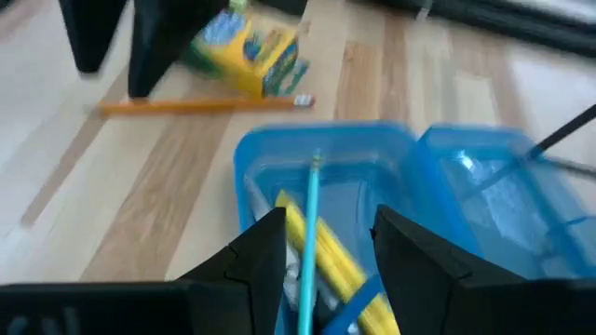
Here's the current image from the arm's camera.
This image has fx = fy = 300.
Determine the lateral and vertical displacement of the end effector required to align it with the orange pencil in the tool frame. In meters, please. 0.099 left; 0.015 up
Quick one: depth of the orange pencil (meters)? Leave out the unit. 0.261
